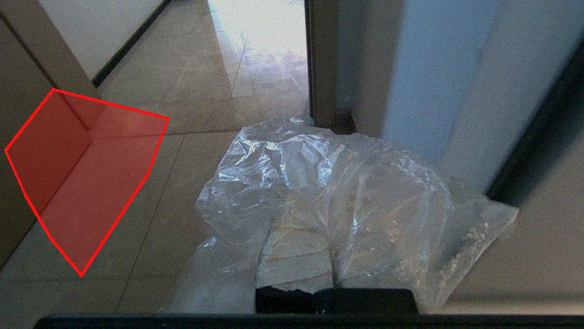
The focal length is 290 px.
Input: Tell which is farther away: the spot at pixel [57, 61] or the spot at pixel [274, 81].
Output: the spot at pixel [274, 81]
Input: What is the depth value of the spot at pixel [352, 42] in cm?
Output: about 96.5 centimetres
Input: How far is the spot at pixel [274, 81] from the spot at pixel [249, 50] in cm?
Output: about 41.0 centimetres
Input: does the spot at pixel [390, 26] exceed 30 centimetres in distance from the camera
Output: yes
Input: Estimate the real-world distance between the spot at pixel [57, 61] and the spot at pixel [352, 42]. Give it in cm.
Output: about 111.9 centimetres
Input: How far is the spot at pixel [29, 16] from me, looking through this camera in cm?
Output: about 104.1 centimetres
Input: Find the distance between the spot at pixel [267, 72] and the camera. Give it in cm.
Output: about 154.5 centimetres
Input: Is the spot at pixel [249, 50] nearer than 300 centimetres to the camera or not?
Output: yes
